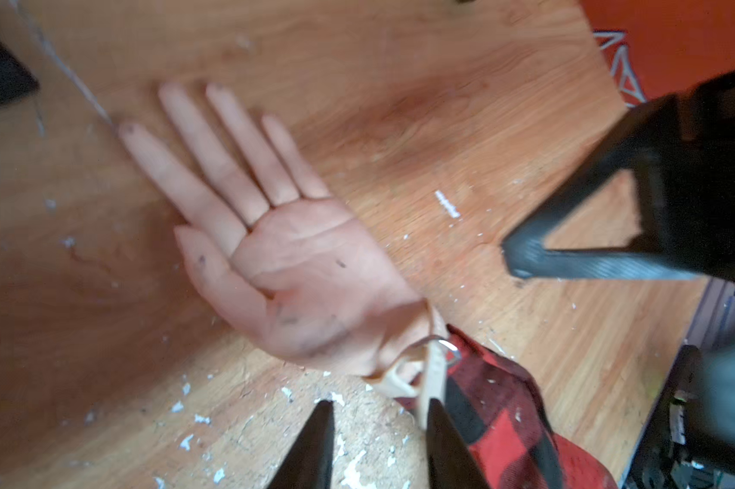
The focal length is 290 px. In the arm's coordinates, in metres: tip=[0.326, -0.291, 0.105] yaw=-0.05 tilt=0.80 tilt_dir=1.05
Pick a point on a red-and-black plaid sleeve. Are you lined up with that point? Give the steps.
Red-and-black plaid sleeve: at (546, 478)
Where the gripper would land if it went straight down: (314, 371)
Error right in the image ≈ 0.110 m
Error up in the image ≈ -0.048 m
Image right, in the arm's axes = (cos(yaw), sin(yaw)) = (cos(-0.05), sin(-0.05)) = (0.999, -0.050)
Image up, in the arm's axes = (-sin(yaw), cos(yaw)) = (0.050, 0.999)
Move = error right · image right + error up · image up = 0.110 · (0.999, -0.050) + (-0.048) · (0.050, 0.999) = (0.107, -0.053) m
New position = tip + move = (0.326, -0.291) + (0.107, -0.053) = (0.433, -0.344) m
Distance to move = √(0.107² + (-0.053)²) = 0.119 m
Lined up (within 0.02 m)? 0.119 ≥ 0.02, so no
